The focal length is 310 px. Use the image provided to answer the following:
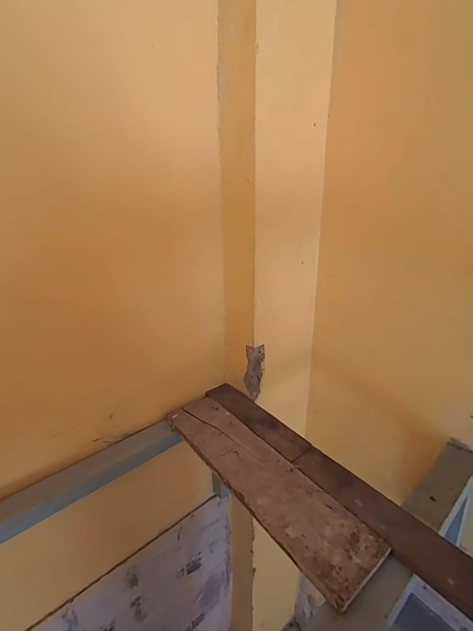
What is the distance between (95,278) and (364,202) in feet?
2.087

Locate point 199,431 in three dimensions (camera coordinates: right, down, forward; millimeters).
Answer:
(-82, 254, 686)

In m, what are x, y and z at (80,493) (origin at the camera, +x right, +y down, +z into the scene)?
(-0.303, 0.347, 0.610)

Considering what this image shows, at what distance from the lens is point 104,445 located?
2.177 feet

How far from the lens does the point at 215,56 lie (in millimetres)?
657

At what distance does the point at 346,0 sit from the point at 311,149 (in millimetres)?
294

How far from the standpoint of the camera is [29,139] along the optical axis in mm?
537

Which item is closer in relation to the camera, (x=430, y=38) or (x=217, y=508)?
(x=430, y=38)

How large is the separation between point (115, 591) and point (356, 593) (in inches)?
26.69

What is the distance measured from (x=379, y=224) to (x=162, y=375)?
2.051 ft

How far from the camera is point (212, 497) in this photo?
926 millimetres

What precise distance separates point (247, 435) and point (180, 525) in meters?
0.424

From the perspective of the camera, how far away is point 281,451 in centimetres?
62.8

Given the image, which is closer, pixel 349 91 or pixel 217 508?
pixel 349 91

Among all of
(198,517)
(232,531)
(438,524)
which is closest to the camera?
(438,524)

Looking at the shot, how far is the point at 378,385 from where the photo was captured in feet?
2.572

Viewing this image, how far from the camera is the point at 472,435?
2.115 feet

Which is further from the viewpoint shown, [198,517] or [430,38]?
[198,517]

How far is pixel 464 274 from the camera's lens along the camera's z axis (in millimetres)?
599

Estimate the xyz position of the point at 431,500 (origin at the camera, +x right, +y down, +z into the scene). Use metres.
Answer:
(0.339, 0.321, 0.545)

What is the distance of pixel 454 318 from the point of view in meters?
0.632

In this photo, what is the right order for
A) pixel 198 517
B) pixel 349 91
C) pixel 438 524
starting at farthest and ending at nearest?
pixel 198 517 > pixel 349 91 > pixel 438 524

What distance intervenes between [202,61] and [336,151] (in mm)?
353
